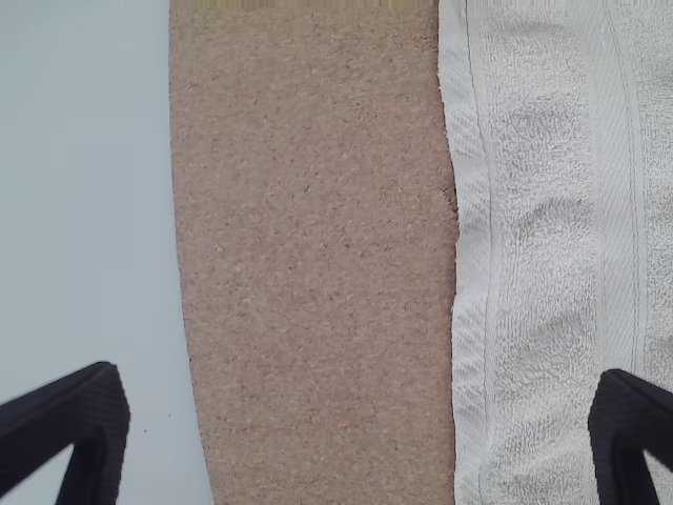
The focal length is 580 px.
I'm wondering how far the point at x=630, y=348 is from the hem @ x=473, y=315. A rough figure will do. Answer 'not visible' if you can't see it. About 7 centimetres, straight-line.
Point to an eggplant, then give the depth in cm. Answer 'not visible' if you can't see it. not visible
